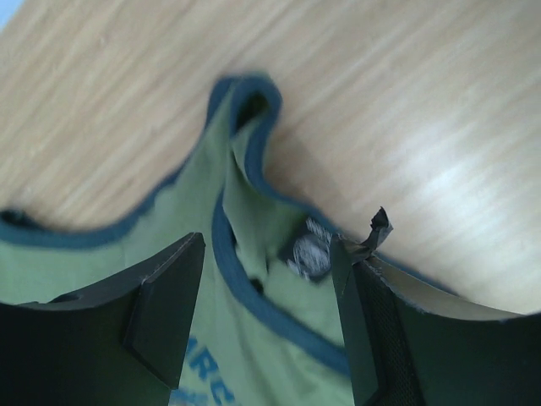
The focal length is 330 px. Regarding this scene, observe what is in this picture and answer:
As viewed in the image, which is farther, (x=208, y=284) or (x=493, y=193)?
(x=208, y=284)

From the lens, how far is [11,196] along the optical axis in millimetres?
282

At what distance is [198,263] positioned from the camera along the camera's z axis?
138mm

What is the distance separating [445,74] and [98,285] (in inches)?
8.61

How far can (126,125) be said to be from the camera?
25.1 centimetres

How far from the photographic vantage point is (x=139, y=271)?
96mm

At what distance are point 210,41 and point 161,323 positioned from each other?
0.199 meters

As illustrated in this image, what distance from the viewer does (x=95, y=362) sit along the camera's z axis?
6.2 cm

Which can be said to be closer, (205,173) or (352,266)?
(352,266)

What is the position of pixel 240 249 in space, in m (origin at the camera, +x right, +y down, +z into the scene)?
(-0.023, 0.035, 0.242)

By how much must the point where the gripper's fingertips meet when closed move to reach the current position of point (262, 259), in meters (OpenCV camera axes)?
(-0.004, 0.024, 0.095)

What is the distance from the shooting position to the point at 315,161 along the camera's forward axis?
0.228 meters

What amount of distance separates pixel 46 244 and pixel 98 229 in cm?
5.0

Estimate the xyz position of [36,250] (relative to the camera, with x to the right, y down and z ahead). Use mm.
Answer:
(-205, 42, 285)

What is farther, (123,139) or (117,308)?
(123,139)

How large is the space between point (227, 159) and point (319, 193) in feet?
0.223

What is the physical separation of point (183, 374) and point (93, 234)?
5.46 inches

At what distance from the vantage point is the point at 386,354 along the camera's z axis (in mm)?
81

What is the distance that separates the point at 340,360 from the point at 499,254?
0.133 metres

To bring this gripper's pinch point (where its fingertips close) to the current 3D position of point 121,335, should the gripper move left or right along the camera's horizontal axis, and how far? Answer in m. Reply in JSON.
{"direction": "left", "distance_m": 0.030}

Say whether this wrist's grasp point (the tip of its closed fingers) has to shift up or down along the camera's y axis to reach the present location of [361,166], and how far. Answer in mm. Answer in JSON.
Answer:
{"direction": "up", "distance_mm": 42}

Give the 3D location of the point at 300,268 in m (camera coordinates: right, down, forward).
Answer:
(0.021, 0.048, 0.241)

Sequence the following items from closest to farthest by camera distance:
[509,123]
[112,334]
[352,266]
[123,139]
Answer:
[112,334], [352,266], [509,123], [123,139]

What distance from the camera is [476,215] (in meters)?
0.214

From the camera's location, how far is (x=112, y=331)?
67 millimetres

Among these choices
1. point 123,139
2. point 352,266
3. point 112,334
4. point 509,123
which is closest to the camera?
point 112,334

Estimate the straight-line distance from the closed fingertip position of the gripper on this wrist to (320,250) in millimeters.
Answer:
95
